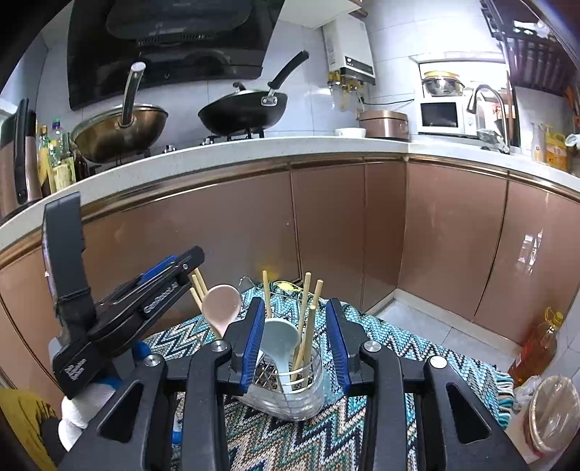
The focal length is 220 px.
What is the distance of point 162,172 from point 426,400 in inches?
17.59

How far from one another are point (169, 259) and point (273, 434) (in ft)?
0.82

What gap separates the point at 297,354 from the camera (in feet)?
0.72

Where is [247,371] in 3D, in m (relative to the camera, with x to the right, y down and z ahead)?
(-0.018, 0.047, 0.074)

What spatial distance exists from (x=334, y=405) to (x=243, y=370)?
25.5 centimetres

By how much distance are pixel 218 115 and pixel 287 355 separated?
682mm

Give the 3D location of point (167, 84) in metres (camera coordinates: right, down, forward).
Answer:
(-0.548, -0.696, 0.649)

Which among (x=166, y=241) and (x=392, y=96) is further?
(x=392, y=96)

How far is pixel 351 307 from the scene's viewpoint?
0.43 meters

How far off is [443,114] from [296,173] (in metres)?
1.15

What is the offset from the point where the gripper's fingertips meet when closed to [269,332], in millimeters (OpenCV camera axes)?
(-28, 51, 89)

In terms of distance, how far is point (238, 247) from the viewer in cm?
48.9

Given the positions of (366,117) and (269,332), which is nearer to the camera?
(269,332)

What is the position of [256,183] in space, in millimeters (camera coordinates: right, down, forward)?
(-85, -138, 468)

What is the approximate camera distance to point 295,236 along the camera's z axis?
57.8 centimetres

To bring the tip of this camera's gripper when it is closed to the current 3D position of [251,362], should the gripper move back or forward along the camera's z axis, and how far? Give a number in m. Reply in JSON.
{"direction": "back", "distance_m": 0.048}

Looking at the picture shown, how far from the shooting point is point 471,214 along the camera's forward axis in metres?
0.65

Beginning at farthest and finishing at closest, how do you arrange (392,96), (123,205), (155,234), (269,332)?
1. (392,96)
2. (155,234)
3. (123,205)
4. (269,332)

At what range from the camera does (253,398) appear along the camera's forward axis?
0.23m

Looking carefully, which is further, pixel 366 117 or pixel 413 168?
pixel 366 117

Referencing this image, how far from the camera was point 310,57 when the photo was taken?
983mm

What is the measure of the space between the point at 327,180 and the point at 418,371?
0.57m

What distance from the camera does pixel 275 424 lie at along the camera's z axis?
0.740 feet

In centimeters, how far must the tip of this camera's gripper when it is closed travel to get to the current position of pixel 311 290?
55.4

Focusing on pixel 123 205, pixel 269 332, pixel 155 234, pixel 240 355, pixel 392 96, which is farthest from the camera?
pixel 392 96

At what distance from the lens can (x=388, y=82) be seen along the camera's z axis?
113.7 centimetres

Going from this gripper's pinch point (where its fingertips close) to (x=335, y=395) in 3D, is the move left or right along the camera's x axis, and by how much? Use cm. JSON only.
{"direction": "right", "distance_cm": 5.6}
